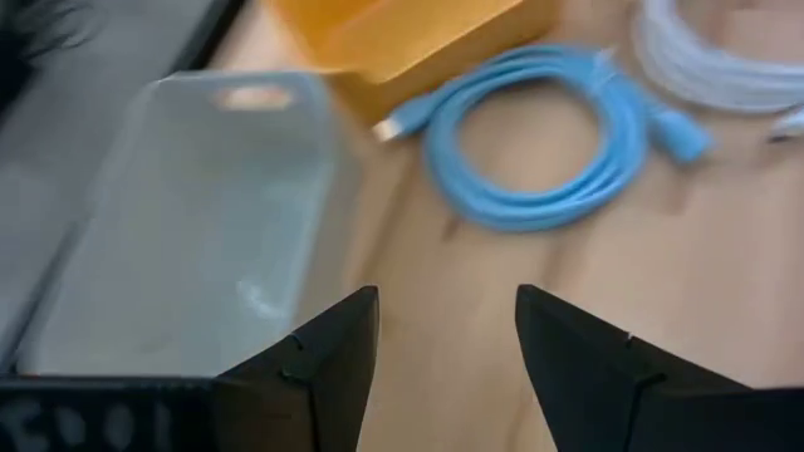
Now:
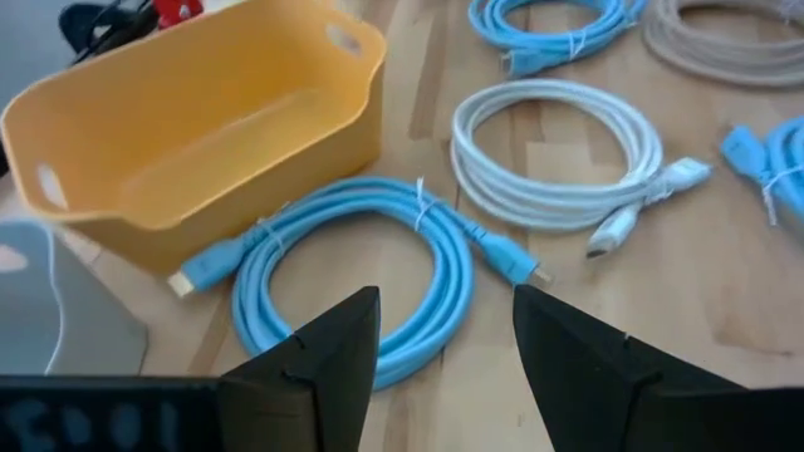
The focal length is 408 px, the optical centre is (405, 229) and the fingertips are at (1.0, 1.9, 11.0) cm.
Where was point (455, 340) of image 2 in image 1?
[615, 201]
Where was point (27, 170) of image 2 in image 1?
[291, 26]
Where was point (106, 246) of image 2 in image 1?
[341, 94]
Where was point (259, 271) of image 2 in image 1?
[449, 126]
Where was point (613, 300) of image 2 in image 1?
[783, 186]
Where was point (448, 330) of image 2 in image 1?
[610, 192]
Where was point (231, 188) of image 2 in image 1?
[438, 49]
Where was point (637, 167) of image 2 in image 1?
out of view
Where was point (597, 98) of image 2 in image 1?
out of view
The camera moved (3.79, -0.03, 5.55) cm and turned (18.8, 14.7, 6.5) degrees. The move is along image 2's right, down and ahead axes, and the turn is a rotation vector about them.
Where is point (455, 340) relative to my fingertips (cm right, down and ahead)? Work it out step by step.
Same point in image 1: (615, 201)
Lens distortion: small
Corrected for the turn = (615, 201) rotated by (-18.8, -14.7, -6.5) degrees = (502, 317)
Shift in x = 502 − 455 = 47 px
Pixels from centre = 502 − 405 = 97 px
Depth = (focal length × move right − pixels from centre × move ahead) ÷ shift = (408 × 3.79 − 97 × 5.55) ÷ 47 = (1546.32 − 538.35) ÷ 47 = 1007.97 ÷ 47 = 21.4 cm
Right of the camera = (x − centre x) × depth ÷ focal length = (455 − 405) × 21.4 ÷ 408 = 2.6 cm
Down from the camera = (y − centre y) × depth ÷ focal length = (340 − 229) × 21.4 ÷ 408 = 5.8 cm
From the fingertips = (right, down, depth) − fingertips = (2.6, 5.8, 21.4) − (1.0, 1.9, 11.0) = (1.6, 3.9, 10.4) cm
Would closing now pinch that exact spot? no
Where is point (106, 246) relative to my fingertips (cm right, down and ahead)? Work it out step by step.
Same point in image 1: (341, 94)
Lens distortion: small
Corrected for the turn = (341, 94) rotated by (-18.8, -14.7, -6.5) degrees = (224, 242)
Shift in x = 224 − 106 = 118 px
Pixels from centre = 224 − 405 = -181 px
Depth = (focal length × move right − pixels from centre × move ahead) ÷ shift = (408 × 3.79 − (-181) × 5.55) ÷ 118 = (1546.32 − (-1004.55)) ÷ 118 = 2550.87 ÷ 118 = 21.6 cm
Right of the camera ≈ -16.1 cm
Down from the camera ≈ 0.9 cm
From the fingertips = (right, down, depth) − fingertips = (-16.1, 0.9, 21.6) − (1.0, 1.9, 11.0) = (-17.1, -1.0, 10.6) cm
Would closing now pinch that exact spot? no
